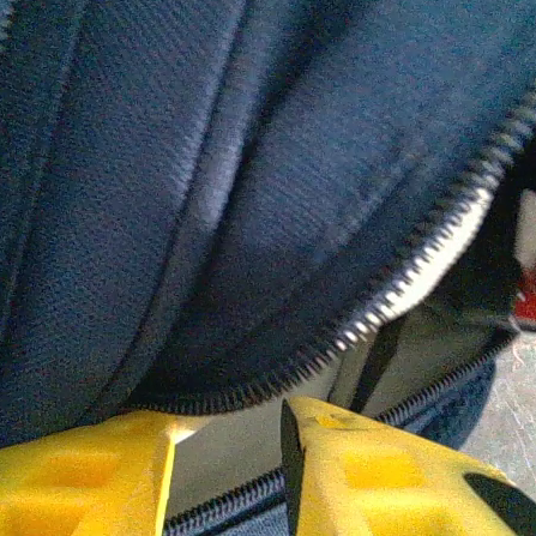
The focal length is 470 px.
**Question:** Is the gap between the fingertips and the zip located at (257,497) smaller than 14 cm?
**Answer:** yes

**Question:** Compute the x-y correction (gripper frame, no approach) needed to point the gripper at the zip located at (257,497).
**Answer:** 1.4 cm right, then 7.5 cm down

